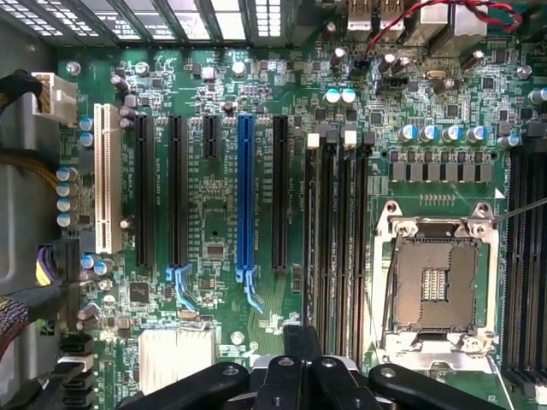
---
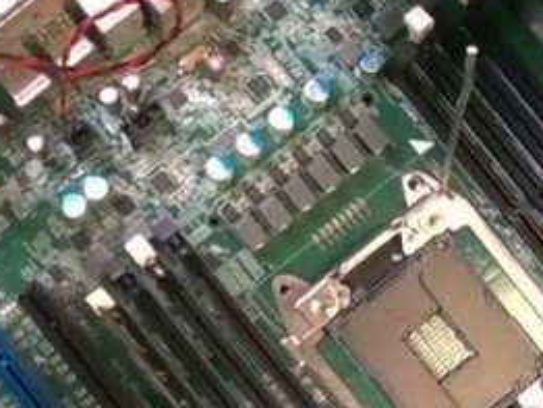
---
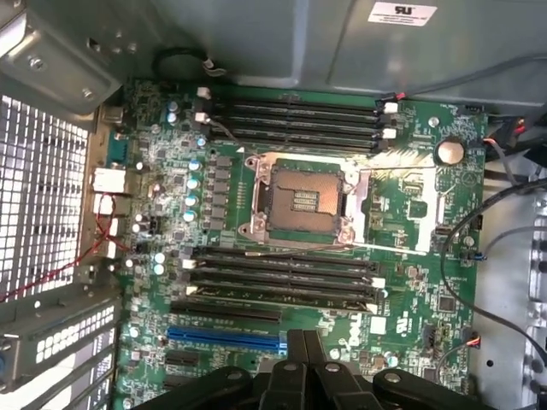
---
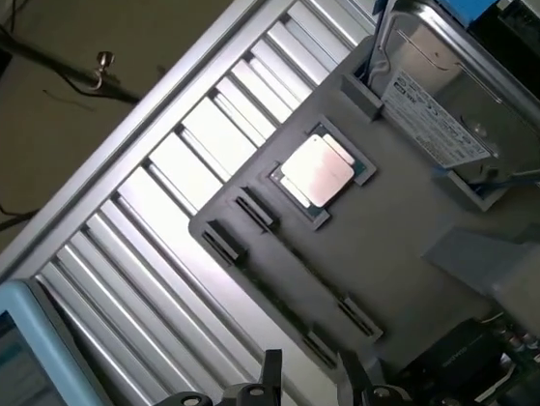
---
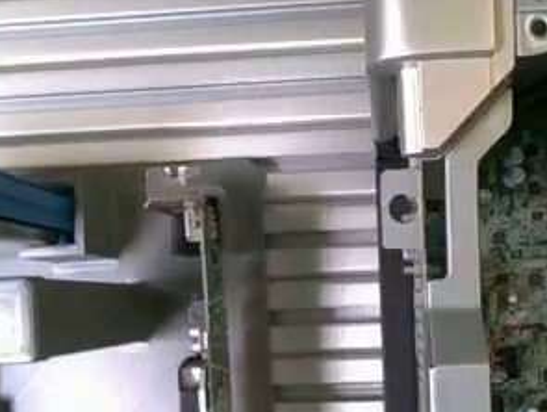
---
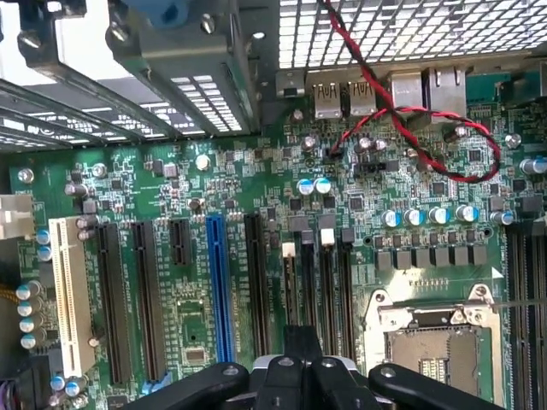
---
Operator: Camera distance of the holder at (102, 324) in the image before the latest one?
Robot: 31.4 cm
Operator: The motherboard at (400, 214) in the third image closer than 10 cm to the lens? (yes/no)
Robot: No
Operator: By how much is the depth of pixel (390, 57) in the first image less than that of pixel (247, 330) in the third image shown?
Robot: 8.6 cm
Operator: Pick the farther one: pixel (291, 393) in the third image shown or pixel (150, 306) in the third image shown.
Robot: Pixel (150, 306) in the third image shown
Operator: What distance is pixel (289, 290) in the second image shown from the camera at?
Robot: 28.0 cm
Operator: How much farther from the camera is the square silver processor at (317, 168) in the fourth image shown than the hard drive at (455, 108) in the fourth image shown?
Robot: 10.3 cm
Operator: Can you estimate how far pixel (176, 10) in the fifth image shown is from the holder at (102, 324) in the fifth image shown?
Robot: 18.3 cm
